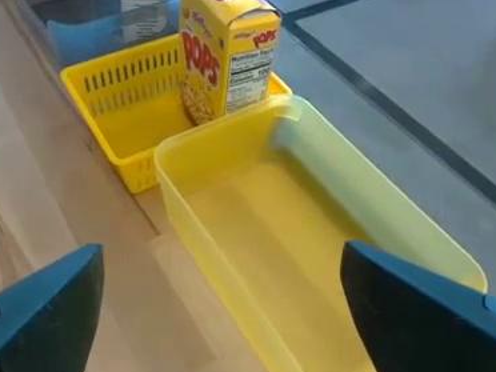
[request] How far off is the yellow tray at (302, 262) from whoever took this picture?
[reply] Somewhere near 31.3 centimeters.
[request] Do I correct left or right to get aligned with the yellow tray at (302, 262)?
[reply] Looks like right.
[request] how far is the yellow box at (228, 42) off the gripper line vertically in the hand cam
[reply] Offset is 4.8 centimeters up.
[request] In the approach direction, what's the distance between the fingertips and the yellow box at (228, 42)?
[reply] Something like 20.0 centimeters.
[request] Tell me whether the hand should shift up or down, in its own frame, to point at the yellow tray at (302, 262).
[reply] Move down.
